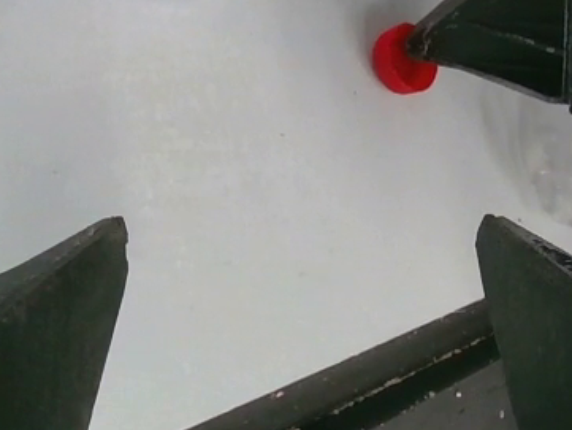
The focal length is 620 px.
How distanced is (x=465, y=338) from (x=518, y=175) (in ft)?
0.315

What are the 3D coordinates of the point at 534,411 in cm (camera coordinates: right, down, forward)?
(4.6, 3.6, 11.5)

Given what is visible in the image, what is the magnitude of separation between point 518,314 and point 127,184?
147mm

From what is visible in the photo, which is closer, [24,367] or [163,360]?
[24,367]

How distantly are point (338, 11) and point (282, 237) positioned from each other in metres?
0.103

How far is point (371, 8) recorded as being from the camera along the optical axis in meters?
0.281

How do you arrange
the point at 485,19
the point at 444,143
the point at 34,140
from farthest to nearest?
1. the point at 444,143
2. the point at 485,19
3. the point at 34,140

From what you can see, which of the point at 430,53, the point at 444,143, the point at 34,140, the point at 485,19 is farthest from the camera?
the point at 444,143

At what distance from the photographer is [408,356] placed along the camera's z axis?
30.4 cm

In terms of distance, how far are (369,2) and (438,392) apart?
0.630ft

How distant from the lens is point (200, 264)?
0.239 metres

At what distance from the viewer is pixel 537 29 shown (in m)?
0.239

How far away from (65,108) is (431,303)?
19.5 cm

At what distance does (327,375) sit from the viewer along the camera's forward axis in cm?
27.6

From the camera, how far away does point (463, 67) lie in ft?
0.888

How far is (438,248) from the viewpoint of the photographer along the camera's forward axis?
0.310 m

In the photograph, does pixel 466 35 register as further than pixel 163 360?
Yes

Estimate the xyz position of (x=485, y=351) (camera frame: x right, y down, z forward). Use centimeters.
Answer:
(10.7, 7.3, 33.5)

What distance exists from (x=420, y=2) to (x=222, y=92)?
0.401 ft

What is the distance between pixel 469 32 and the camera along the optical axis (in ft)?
0.844

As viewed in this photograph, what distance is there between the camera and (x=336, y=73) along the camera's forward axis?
0.271m

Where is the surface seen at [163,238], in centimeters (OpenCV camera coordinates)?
(-4.5, 0.8, 23.1)

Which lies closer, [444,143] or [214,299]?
[214,299]
